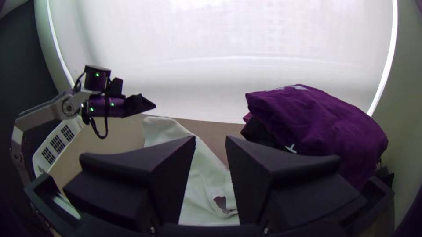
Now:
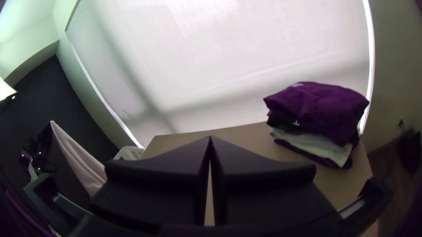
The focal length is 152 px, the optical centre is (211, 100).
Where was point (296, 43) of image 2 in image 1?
[307, 33]
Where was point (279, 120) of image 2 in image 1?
[261, 133]
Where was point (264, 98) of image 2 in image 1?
[248, 94]
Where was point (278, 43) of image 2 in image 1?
[283, 24]
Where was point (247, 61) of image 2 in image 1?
[233, 36]
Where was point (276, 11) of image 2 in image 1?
out of view
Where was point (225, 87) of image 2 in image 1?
[192, 64]
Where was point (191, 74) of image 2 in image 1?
[152, 37]
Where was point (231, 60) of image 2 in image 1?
[210, 29]
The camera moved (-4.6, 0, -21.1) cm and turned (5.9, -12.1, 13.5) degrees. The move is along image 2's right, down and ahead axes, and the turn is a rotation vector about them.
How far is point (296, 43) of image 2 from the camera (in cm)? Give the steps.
Same point in image 1: (307, 33)
Lens distortion: too large to triangulate
Depth ≈ 52.9 cm
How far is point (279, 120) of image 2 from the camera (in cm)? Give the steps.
Same point in image 1: (261, 133)
Lens distortion: too large to triangulate
Depth ≈ 48.1 cm
